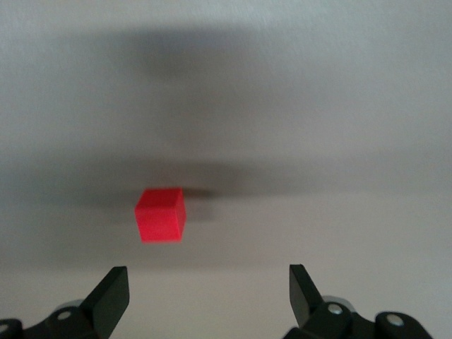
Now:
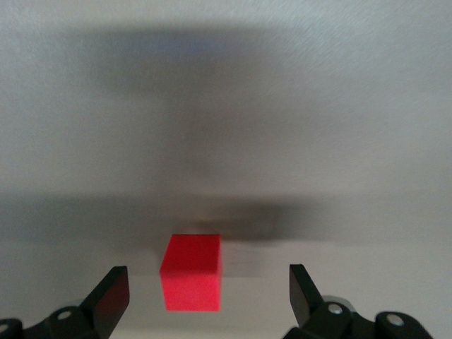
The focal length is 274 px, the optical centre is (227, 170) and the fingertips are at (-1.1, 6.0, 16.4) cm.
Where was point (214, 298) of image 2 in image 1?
[177, 231]
